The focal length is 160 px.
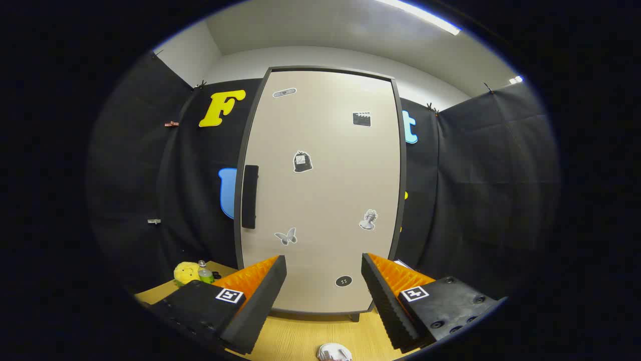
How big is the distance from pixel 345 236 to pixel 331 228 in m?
0.038

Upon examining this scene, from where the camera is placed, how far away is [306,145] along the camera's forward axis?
0.336m

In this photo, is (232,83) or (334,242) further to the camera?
(232,83)

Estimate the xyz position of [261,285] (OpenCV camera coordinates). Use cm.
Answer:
(-4.4, 7.8, 8.8)

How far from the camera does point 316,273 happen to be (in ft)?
1.126

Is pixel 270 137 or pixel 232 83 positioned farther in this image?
pixel 232 83

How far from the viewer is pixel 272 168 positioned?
33.6 cm

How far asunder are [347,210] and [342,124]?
8.42 inches

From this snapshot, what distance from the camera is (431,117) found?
2.858 ft

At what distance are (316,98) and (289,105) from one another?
0.068 m

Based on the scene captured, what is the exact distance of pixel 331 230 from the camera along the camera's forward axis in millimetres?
339

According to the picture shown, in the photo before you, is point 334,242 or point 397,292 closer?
point 397,292

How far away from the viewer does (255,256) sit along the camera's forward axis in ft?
1.105

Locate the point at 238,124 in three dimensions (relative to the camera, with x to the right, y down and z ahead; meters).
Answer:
(-0.531, -0.438, 0.838)

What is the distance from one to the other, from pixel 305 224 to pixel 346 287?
0.230m

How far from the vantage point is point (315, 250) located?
340 millimetres

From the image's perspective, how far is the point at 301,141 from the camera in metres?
0.336

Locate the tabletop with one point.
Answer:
(300,336)
